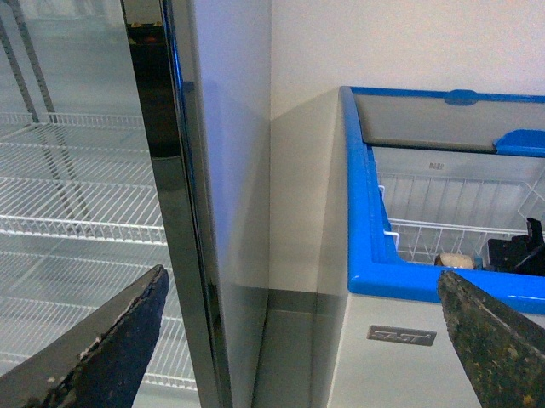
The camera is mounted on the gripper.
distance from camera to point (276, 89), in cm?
79.6 cm
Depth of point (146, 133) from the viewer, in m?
0.285 m
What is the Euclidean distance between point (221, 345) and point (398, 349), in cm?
24.1 cm
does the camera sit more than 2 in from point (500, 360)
yep
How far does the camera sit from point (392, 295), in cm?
33.2 cm
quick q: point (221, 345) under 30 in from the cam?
yep
